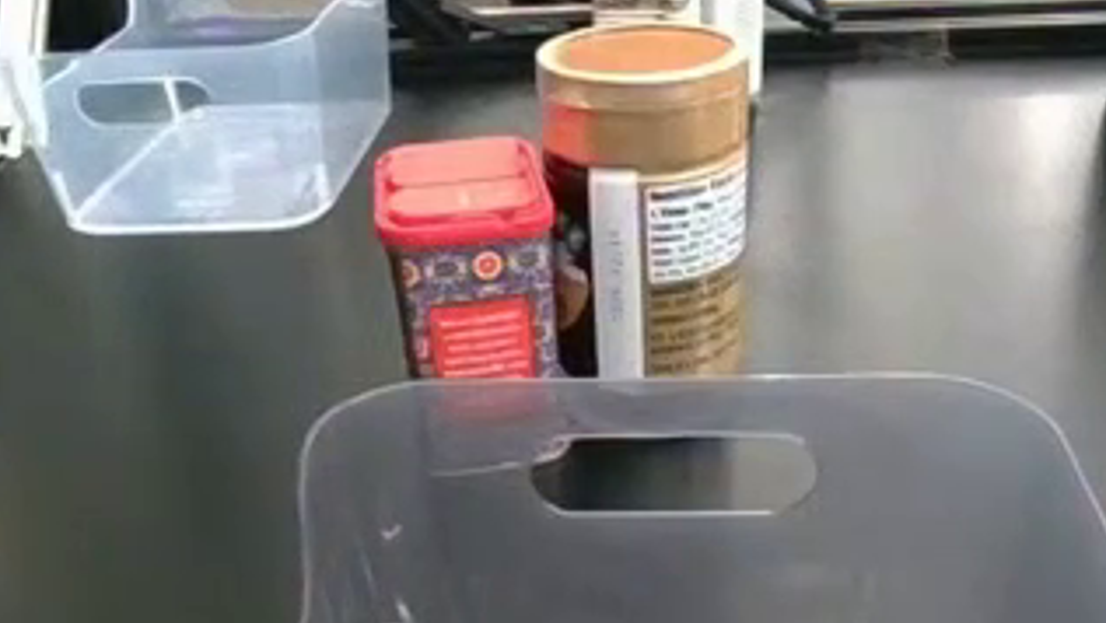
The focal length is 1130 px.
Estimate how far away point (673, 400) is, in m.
0.225
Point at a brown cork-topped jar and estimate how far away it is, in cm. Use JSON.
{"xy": [645, 85], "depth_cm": 29.0}
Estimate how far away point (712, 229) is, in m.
0.321
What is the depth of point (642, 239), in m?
0.317
